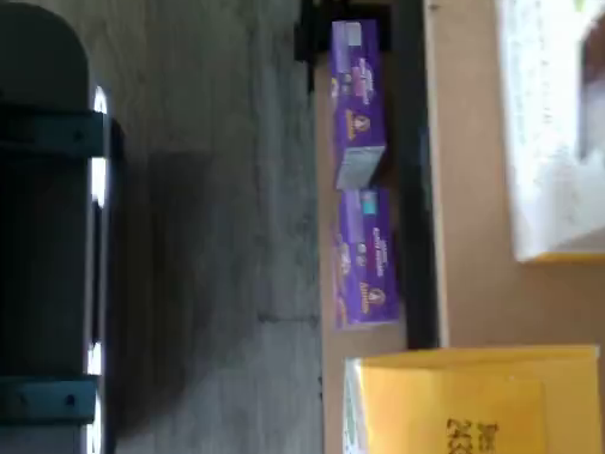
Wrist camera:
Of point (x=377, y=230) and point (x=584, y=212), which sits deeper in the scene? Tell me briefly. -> Point (x=377, y=230) is the farther one.
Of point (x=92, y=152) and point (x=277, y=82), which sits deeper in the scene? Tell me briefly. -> Point (x=277, y=82) is the farther one.
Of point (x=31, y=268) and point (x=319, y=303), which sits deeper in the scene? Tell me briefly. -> Point (x=319, y=303) is the farther one.
